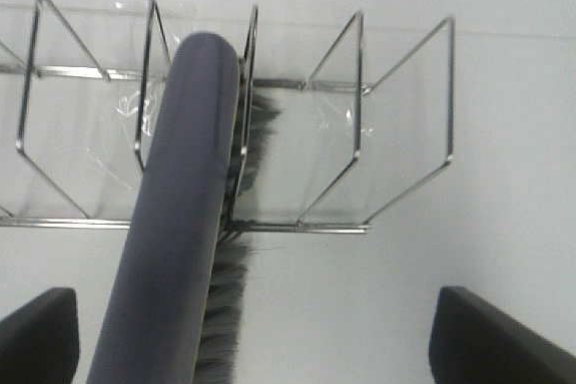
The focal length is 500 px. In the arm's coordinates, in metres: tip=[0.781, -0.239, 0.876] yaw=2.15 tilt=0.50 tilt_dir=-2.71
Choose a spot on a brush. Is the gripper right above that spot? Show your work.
Brush: at (170, 260)
Where the gripper would land: (226, 286)
Gap right in the picture ≈ -0.024 m
Gap up in the picture ≈ 0.014 m
Picture right, in the arm's axes = (cos(yaw), sin(yaw)) = (cos(2.15), sin(2.15)) = (-0.547, 0.837)
Picture up, in the arm's axes = (-sin(yaw), cos(yaw)) = (-0.837, -0.547)
Move = gap right × picture right + gap up × picture up = -0.024 × (-0.547, 0.837) + 0.014 × (-0.837, -0.547) = (0.001, -0.028) m
Target = tip + move = (0.781, -0.239) + (0.001, -0.028) = (0.782, -0.267) m
Length of the move = √(0.001² + (-0.028)²) = 0.028 m
Lined up (within 0.02 m)? 0.028 ≥ 0.02, so no
